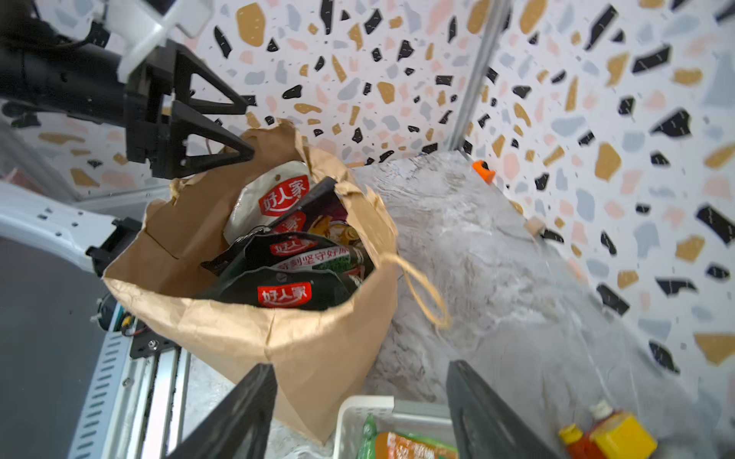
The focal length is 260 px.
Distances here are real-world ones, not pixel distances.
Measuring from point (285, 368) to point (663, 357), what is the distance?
0.622 meters

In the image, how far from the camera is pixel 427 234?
0.570 metres

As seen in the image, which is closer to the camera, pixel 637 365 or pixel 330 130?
pixel 637 365

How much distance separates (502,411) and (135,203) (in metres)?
0.789

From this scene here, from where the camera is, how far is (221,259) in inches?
10.63

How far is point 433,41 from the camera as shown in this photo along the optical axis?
1.951 feet

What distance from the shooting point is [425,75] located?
25.22 inches

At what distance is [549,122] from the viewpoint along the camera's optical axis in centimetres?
53.4

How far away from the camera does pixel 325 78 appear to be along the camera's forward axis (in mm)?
588

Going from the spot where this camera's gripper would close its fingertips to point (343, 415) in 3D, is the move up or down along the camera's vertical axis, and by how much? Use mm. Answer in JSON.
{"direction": "down", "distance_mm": 149}

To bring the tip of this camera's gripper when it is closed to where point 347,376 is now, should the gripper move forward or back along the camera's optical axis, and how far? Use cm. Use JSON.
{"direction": "forward", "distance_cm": 15.7}

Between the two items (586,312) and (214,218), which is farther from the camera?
(586,312)

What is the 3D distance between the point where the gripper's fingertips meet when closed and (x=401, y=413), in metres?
0.262

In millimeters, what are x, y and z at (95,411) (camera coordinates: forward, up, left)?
(351, -235, 365)

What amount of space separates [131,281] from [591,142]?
68.5 cm

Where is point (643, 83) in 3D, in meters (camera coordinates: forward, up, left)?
(0.389, 0.205, -0.428)

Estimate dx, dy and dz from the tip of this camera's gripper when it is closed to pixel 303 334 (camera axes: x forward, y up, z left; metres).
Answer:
(0.064, -0.010, 0.037)

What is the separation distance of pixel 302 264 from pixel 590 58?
22.87 inches

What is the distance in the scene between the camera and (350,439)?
0.307 metres

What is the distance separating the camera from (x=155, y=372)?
39.0 centimetres

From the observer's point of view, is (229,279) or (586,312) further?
(586,312)

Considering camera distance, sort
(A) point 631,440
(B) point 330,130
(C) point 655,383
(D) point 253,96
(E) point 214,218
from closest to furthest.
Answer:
(E) point 214,218, (A) point 631,440, (C) point 655,383, (D) point 253,96, (B) point 330,130

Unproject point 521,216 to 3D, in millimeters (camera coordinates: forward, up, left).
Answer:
(631, 27, -391)

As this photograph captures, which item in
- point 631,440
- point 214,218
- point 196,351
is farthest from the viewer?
point 631,440

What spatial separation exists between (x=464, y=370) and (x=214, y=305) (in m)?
0.156

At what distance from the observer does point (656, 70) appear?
14.75 inches

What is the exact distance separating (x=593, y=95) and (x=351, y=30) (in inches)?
18.52
